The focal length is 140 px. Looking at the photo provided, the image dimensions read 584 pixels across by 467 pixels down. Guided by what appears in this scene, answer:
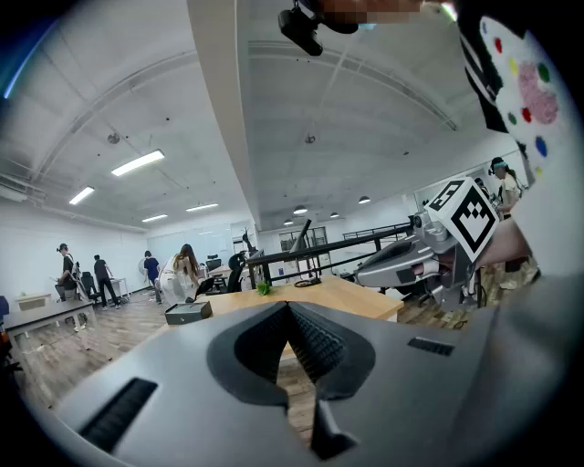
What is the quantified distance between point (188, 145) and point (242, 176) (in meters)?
2.206

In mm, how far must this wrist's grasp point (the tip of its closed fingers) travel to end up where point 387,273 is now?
122

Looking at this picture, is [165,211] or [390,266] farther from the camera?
[165,211]

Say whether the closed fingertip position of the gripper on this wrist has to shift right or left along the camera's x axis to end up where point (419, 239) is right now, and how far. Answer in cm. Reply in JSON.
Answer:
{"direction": "right", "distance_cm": 18.2}

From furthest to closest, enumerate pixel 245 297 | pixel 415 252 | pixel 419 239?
pixel 245 297 > pixel 419 239 > pixel 415 252

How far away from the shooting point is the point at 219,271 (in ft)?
8.989

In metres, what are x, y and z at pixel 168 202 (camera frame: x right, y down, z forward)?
(-5.289, -1.331, 4.710)

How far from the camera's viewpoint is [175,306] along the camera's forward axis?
0.662 m

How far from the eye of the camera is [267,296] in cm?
94.5

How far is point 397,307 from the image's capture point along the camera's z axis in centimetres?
47.8

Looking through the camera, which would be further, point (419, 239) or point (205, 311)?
point (205, 311)

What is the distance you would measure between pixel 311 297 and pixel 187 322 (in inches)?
29.51

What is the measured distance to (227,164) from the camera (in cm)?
376.5

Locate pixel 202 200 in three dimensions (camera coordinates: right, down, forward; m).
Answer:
(-3.997, -1.511, 5.483)

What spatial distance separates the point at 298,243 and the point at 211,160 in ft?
12.887

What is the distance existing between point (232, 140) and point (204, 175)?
12.260 feet

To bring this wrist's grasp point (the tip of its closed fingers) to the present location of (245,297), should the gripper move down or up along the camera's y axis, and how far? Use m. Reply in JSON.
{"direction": "down", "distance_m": 0.441}

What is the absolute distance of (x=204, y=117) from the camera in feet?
6.411

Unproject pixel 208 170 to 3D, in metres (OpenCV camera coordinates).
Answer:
(-2.600, -2.011, 3.739)

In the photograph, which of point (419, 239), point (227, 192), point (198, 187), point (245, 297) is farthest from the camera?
point (227, 192)

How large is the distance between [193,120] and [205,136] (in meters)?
0.518

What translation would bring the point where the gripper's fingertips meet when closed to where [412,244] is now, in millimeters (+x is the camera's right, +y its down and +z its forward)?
(166, -37, 49)

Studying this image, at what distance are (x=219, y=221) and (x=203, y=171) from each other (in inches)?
97.12

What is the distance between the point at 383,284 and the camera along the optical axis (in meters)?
0.156

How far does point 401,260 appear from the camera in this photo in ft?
0.474

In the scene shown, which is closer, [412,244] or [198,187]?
[412,244]

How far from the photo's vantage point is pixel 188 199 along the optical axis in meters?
5.040
